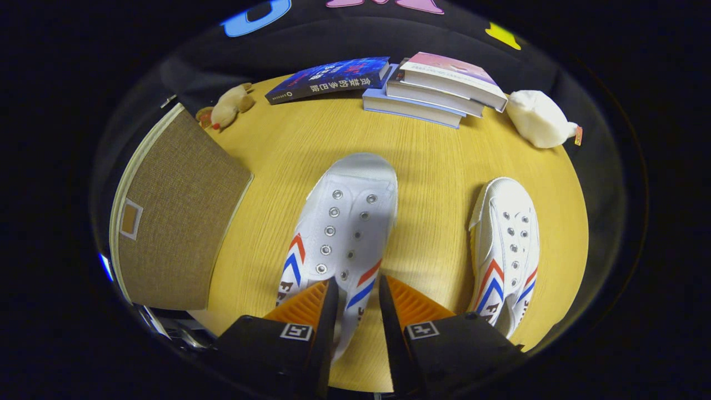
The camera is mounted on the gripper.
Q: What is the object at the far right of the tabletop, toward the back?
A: A white plush toy
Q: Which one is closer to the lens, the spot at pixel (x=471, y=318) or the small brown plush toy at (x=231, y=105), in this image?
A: the spot at pixel (x=471, y=318)
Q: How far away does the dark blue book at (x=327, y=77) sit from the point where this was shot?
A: 25 cm
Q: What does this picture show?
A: A fisheye view of a gripper with orange fingers over a white lace-less shoe on a wooden tabletop, with another shoe, some books, soft toys and a brown woven-looking box around it.
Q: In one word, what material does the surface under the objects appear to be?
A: Wood
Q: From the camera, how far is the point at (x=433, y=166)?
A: 22 cm
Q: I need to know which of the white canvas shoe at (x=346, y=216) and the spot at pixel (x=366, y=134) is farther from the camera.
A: the spot at pixel (x=366, y=134)
